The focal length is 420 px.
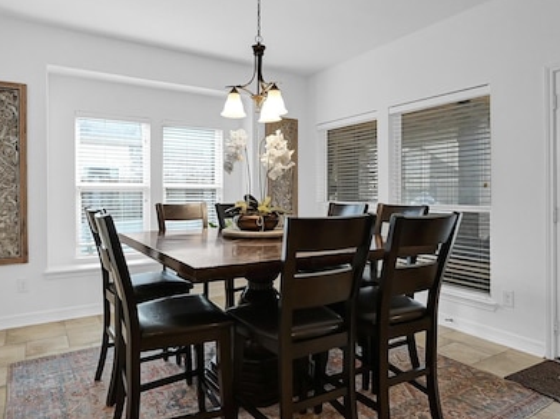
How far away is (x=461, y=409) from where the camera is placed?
2.31 m

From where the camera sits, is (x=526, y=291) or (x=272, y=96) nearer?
(x=272, y=96)

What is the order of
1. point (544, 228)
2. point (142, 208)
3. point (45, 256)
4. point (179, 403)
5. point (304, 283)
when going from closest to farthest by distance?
point (304, 283)
point (179, 403)
point (544, 228)
point (45, 256)
point (142, 208)

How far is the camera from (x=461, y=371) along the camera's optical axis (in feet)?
9.16

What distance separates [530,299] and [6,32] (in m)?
4.60

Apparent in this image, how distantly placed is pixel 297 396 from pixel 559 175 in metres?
2.28

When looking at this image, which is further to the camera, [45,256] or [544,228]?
[45,256]

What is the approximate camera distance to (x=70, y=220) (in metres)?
4.01

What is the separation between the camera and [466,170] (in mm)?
3630

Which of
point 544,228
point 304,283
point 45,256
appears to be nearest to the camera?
point 304,283

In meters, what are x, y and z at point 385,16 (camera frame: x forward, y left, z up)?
(3.50, -0.87, 1.62)

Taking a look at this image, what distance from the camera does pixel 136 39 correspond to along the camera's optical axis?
151 inches

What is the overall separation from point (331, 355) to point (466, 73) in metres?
2.46

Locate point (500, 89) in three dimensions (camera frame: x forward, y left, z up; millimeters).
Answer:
(3240, -1653, 914)

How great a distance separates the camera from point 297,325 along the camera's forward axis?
1645mm

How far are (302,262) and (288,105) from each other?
3800mm

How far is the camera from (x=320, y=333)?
1.67 m

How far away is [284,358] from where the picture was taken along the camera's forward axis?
1551 mm

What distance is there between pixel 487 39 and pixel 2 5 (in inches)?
149

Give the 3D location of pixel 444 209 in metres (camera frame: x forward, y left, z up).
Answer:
(3.79, -1.44, 0.01)

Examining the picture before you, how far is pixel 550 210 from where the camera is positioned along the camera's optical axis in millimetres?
3000

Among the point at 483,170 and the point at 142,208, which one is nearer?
the point at 483,170

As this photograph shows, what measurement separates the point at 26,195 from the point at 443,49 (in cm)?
376
